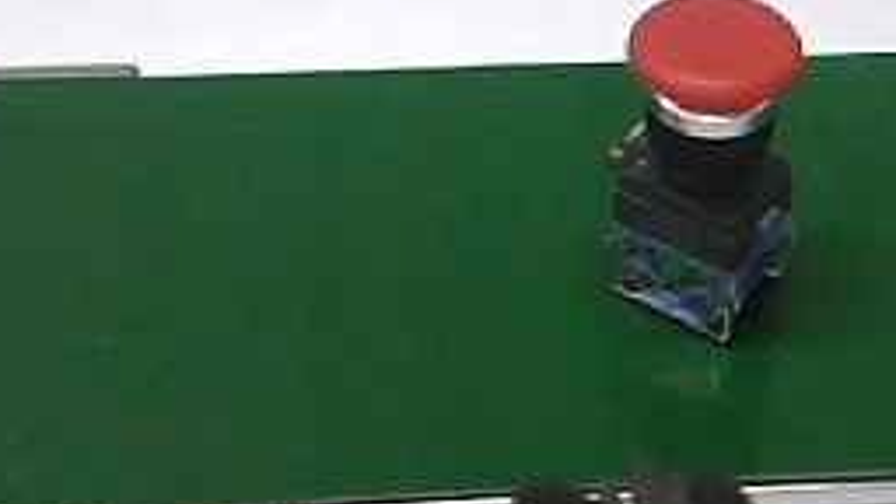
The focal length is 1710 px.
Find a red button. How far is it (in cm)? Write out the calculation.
Position in the image: (712, 50)
Opposite edges: (631, 52), (803, 52)
Size in the image = 803 - 631 = 172 px
Real size ≈ 3.6 cm
Distance from the camera = focal length · real size / size in the image = 1710 · 3.6 / 172 = 35.8 cm
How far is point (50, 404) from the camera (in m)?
0.383
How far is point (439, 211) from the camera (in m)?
0.434
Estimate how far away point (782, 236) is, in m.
0.400
